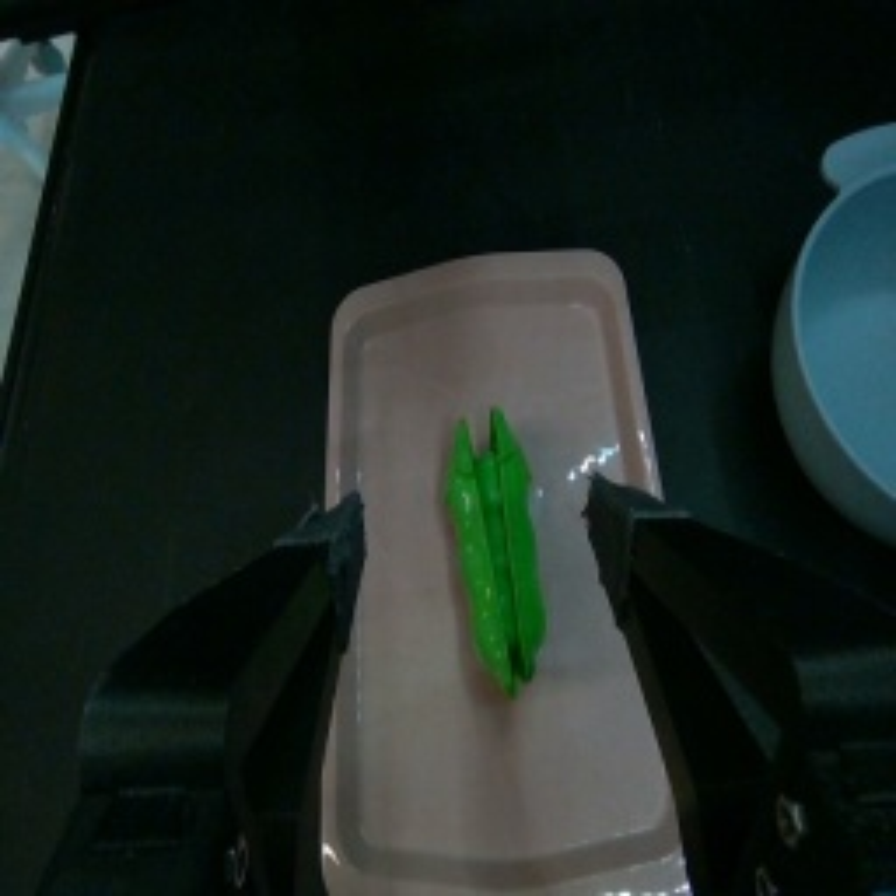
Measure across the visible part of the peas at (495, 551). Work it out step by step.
Real size ≈ 3.1 cm
Edges: (461, 555), (538, 547)
Apparent size = √((538 − 461)² + (555 − 547)²) = 77 px
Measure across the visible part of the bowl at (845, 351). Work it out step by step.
Real size ≈ 16.6 cm
Edges: (833, 145), (833, 505)
Apparent size = 505 − 145 = 360 px
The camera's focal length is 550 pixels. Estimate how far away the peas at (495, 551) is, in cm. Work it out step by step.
Depth = focal length × real size ÷ apparent size = 550 × 3.1 ÷ 77 = 22.1 cm
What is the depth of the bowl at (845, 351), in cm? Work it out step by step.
Depth = focal length × real size ÷ apparent size = 550 × 16.6 ÷ 360 = 25.4 cm
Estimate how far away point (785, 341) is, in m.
0.220
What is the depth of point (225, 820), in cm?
6.9
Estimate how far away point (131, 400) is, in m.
0.281
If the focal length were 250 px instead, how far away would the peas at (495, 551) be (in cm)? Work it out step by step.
Depth = focal length × real size ÷ apparent size = 250 × 3.1 ÷ 77 = 10.1 cm
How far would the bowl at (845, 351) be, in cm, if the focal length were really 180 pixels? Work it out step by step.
Depth = focal length × real size ÷ apparent size = 180 × 16.6 ÷ 360 = 8.3 cm
